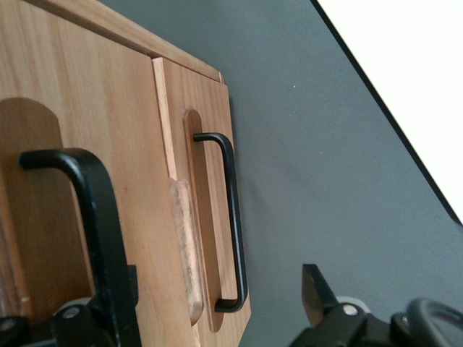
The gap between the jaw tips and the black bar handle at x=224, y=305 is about 13.3cm.
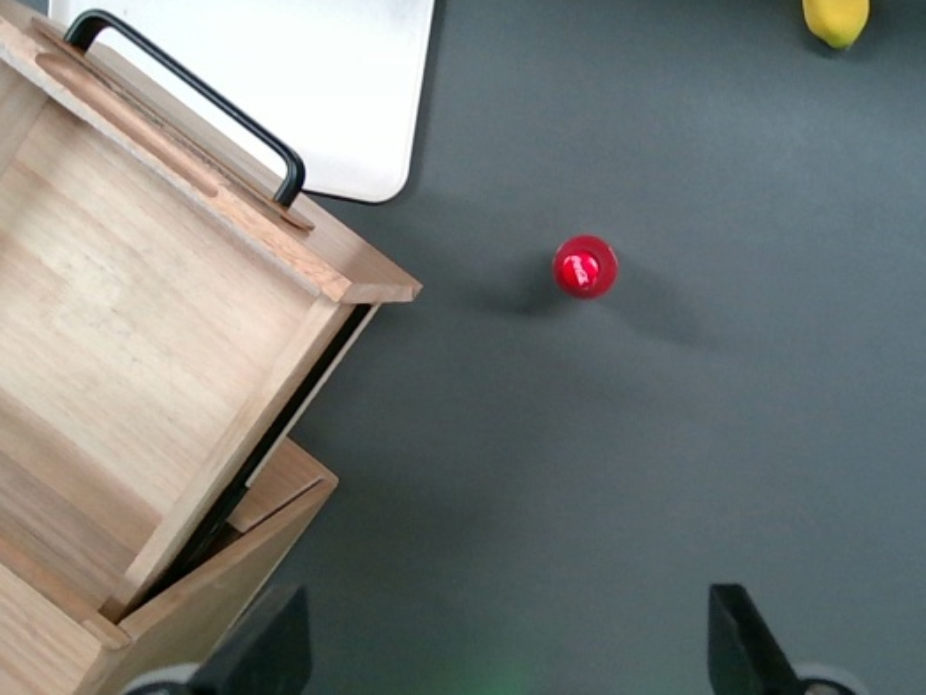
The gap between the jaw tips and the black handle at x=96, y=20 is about 44.4cm.
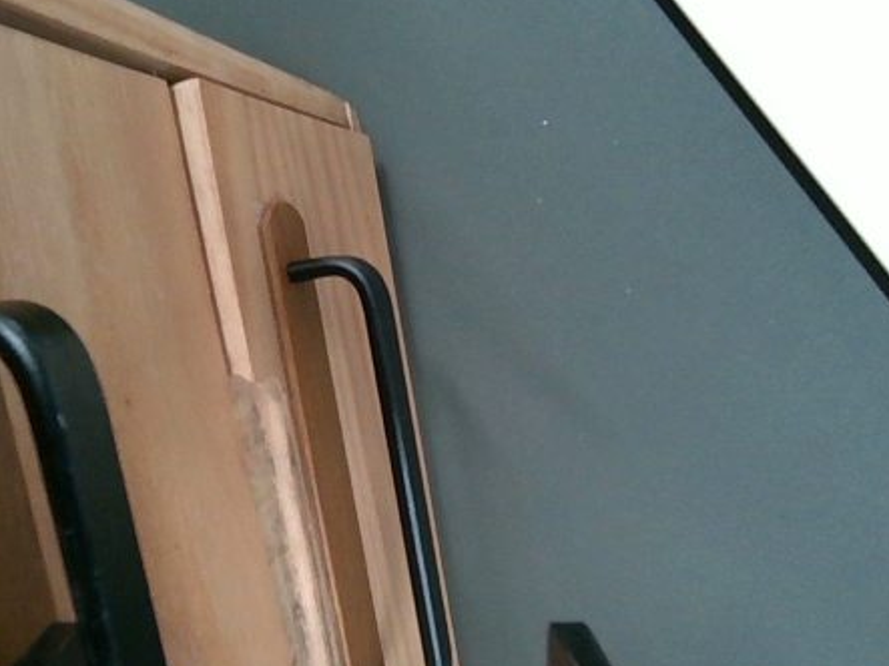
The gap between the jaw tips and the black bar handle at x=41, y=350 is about 7.6cm.
